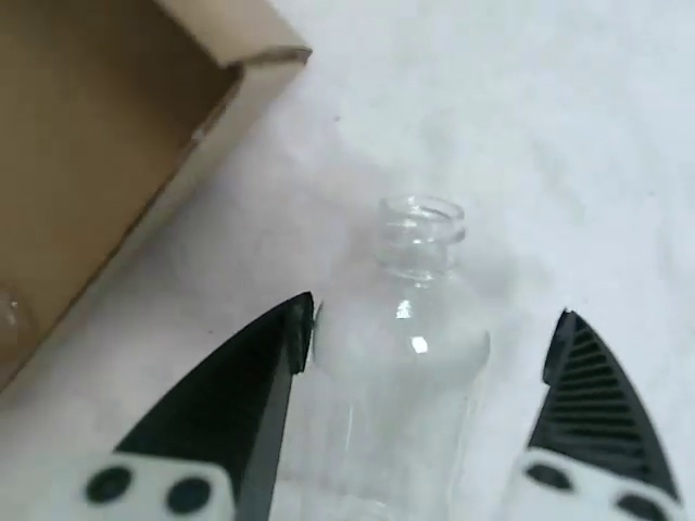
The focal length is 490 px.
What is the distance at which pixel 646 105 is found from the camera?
118 millimetres

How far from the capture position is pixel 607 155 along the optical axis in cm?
12.3

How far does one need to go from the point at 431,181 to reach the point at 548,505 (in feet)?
0.264

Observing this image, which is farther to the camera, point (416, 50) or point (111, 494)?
point (416, 50)

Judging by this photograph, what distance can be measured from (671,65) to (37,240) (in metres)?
0.171

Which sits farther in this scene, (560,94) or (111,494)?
(560,94)

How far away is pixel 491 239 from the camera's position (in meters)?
0.133

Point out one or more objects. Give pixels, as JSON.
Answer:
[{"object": "uncapped bottle", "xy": [417, 359]}]

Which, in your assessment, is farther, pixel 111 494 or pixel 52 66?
pixel 52 66

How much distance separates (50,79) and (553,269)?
141 mm

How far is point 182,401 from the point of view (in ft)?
0.311

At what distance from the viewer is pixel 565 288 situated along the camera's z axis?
0.136 meters

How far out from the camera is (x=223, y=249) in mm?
138

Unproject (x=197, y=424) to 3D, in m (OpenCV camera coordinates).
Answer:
(-0.029, 0.030, 0.090)

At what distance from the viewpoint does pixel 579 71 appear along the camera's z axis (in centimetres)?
11.6

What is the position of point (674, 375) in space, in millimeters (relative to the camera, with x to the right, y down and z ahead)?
(91, 33, 141)

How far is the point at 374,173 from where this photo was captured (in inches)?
5.04

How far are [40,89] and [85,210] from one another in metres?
0.032
